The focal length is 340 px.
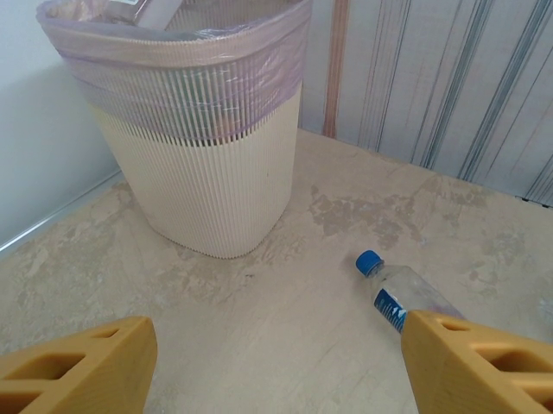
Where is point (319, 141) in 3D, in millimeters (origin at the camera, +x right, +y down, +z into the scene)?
(95, -130, 694)

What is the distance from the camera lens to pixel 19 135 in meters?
0.548

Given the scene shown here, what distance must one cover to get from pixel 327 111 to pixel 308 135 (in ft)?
0.286

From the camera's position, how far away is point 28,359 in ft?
0.226

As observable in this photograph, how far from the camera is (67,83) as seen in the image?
579 millimetres

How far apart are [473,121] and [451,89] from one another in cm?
7.0

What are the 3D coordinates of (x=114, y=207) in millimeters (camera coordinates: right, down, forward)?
(-268, 4, 566)

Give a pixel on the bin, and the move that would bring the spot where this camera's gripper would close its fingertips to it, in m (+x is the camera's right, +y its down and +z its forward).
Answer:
(207, 181), offset (-0.072, -0.060, 0.277)

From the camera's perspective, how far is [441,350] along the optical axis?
0.073 meters

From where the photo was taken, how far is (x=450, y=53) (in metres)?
0.551

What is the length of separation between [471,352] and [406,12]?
625 millimetres

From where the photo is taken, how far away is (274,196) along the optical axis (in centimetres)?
48.0

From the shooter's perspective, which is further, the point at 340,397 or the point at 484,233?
the point at 484,233

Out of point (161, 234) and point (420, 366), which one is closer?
point (420, 366)

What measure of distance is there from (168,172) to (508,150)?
0.573 m

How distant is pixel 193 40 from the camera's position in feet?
0.851

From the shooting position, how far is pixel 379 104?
67.3 cm

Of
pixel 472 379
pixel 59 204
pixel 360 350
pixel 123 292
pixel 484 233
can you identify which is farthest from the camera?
pixel 59 204
